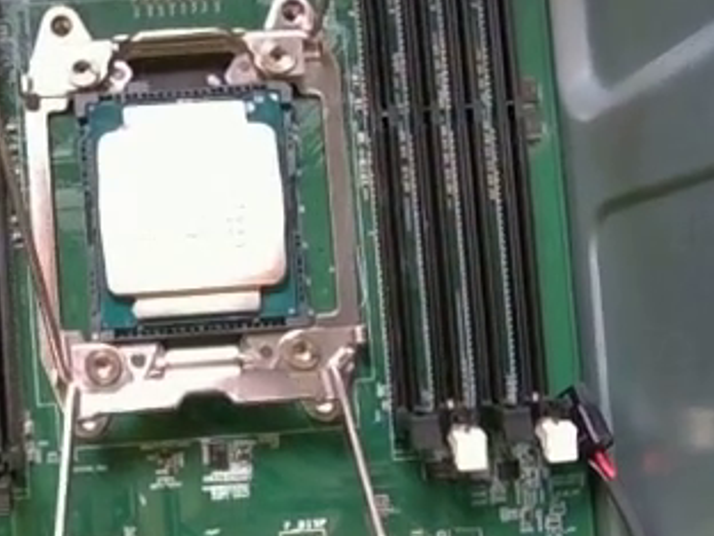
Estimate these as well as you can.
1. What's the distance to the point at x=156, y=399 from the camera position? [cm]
20.1 cm
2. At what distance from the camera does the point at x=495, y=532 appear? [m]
0.222 m
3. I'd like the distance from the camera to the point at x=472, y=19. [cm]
23.0 cm
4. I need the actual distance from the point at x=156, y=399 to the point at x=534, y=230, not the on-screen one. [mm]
100 mm
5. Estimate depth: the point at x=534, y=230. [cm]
22.9 cm
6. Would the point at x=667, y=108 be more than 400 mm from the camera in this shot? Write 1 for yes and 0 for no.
0
